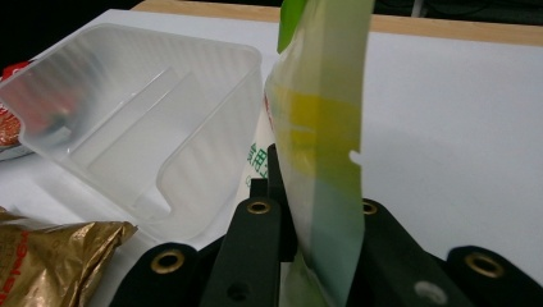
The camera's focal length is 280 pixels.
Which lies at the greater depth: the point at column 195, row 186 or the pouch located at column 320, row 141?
The point at column 195, row 186

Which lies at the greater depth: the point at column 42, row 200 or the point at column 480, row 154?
The point at column 42, row 200

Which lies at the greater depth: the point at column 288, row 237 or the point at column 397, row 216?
The point at column 397, row 216

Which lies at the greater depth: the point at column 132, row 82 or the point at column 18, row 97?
The point at column 132, row 82

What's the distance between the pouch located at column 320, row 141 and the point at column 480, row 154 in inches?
8.9in

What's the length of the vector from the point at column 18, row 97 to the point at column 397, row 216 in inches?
14.0in

